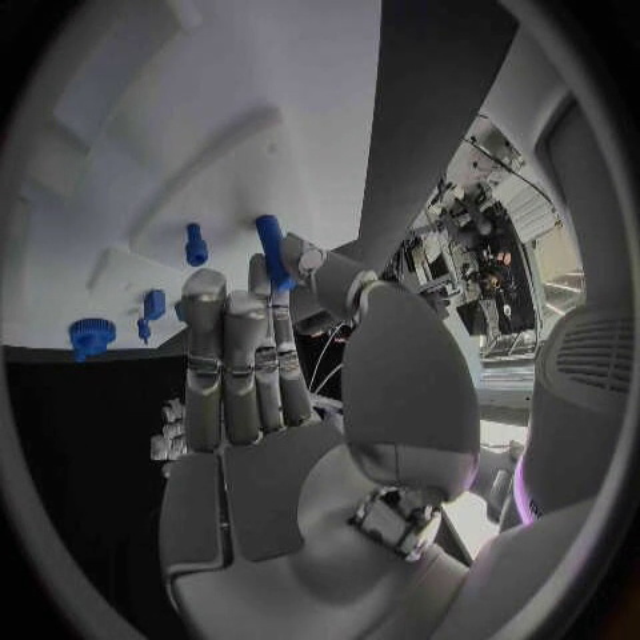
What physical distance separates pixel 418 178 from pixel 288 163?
12.9 centimetres

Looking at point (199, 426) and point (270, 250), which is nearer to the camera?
point (199, 426)

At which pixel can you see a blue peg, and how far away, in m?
(272, 250), 0.110 m

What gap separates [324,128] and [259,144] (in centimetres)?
3.5

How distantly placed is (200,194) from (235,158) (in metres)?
0.025

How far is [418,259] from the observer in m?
1.168

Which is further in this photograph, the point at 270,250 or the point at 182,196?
the point at 270,250

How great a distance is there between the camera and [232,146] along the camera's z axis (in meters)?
0.063

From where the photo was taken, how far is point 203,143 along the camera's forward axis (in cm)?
5.6

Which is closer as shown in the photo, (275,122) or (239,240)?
(275,122)

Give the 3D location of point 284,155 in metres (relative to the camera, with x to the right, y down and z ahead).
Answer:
(-0.017, -0.071, 0.080)

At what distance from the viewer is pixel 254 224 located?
0.390 ft

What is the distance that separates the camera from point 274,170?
86 mm

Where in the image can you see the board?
(159, 135)

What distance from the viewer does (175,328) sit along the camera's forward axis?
23.7 cm

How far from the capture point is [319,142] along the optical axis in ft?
0.265

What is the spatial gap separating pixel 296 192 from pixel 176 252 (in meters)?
0.092

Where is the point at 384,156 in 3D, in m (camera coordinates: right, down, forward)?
(0.052, -0.097, 0.107)

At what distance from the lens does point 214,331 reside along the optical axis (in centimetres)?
7.2
